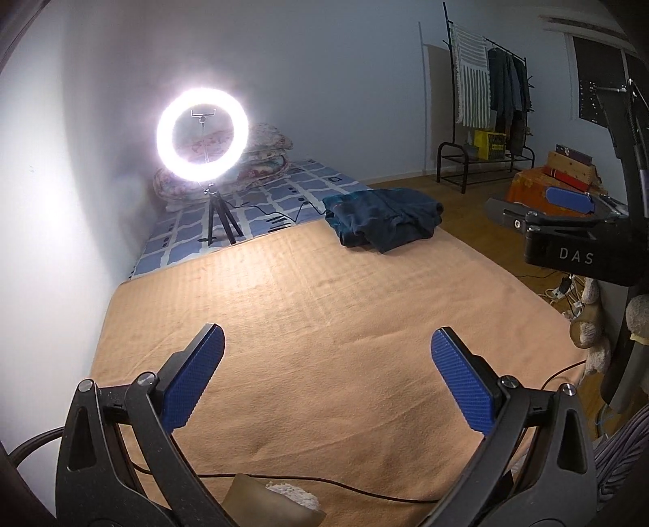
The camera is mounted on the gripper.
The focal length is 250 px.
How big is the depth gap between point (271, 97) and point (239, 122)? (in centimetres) 84.9
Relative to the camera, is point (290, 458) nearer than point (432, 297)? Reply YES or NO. YES
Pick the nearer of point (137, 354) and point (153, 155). point (137, 354)
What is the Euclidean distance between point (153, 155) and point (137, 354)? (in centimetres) 119.6
